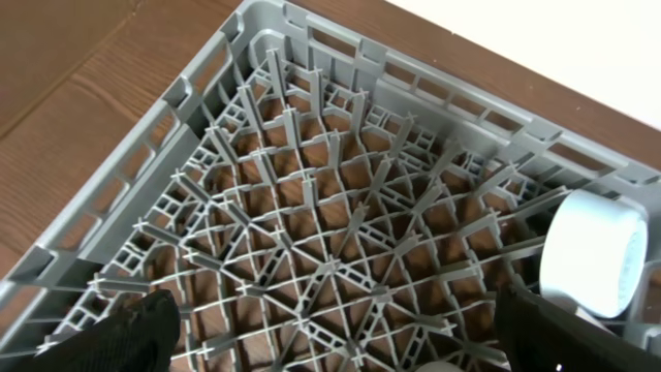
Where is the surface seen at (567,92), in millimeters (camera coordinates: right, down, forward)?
(326, -130, 460)

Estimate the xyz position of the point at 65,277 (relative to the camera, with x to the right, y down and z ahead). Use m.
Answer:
(-0.248, 0.084, 0.307)

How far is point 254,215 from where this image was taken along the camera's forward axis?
381mm

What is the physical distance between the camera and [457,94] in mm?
343

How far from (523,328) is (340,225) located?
29.8 cm

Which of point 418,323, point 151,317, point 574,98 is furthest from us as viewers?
point 574,98

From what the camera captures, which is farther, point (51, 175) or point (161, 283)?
point (51, 175)

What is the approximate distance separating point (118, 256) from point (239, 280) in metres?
0.13

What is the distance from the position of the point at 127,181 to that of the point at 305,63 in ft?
0.83

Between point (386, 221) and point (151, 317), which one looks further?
point (386, 221)

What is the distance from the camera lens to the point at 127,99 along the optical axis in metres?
0.44

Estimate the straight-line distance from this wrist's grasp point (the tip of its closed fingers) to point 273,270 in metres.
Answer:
0.27

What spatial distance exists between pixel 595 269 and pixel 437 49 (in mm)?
340

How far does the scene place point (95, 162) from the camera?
40.5cm

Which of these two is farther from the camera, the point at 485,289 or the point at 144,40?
the point at 144,40

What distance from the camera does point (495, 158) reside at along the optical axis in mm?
388

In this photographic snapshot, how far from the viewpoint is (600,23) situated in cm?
38.3

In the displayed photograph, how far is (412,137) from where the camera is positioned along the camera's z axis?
1.376 ft

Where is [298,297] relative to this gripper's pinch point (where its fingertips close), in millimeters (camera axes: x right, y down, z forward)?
(-34, 79, 247)

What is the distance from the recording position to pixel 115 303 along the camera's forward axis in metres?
0.34

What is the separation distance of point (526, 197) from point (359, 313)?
0.24 meters

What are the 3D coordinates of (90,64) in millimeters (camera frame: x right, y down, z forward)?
(-331, -167, 453)

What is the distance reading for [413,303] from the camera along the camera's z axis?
1.142 ft

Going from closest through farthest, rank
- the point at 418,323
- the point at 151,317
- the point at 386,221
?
the point at 151,317 → the point at 418,323 → the point at 386,221

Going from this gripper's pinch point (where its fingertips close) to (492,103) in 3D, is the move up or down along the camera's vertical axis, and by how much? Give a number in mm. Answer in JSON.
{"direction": "up", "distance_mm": 115}

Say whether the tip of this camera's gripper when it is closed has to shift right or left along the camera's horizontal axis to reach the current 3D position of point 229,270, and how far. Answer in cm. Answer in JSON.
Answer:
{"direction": "left", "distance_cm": 10.9}

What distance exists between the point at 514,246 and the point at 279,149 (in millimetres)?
286
